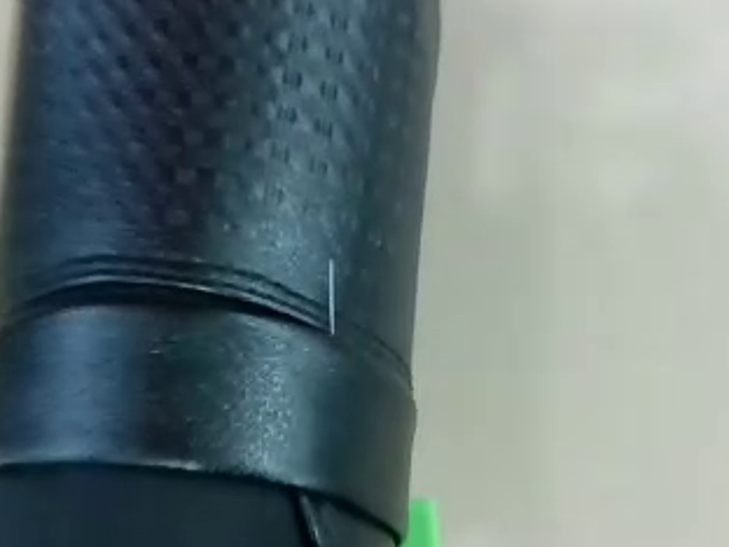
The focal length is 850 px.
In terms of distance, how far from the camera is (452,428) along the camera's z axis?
0.918 ft

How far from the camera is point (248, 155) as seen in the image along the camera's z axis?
11.7cm

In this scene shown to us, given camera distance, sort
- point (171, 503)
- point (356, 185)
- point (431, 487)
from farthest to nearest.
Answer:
point (431, 487) > point (356, 185) > point (171, 503)

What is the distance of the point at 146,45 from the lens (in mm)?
117

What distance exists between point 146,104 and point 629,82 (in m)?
0.191

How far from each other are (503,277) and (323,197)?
6.29 inches

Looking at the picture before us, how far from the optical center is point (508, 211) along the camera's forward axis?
0.883 ft

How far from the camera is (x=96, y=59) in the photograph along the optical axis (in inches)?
4.62

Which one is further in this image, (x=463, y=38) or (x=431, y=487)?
(x=431, y=487)

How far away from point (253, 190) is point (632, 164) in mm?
183

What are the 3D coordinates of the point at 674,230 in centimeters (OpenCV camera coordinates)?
(10.2, -1.5, 26.8)

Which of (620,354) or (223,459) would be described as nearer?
(223,459)

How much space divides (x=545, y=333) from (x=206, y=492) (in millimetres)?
187

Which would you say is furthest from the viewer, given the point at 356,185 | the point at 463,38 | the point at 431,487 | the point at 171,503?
the point at 431,487

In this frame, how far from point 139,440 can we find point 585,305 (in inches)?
7.72

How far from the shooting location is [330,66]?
12.4 centimetres

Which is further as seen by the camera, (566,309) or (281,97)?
(566,309)

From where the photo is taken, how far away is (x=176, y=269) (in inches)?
4.38

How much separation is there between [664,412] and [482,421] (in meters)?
0.064

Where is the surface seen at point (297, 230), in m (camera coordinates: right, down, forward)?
(-0.009, -0.006, 0.118)

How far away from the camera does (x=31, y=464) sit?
4.19 inches

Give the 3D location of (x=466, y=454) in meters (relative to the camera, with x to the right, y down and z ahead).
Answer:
(0.034, 0.061, 0.281)

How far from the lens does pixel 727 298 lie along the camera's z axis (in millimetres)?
270
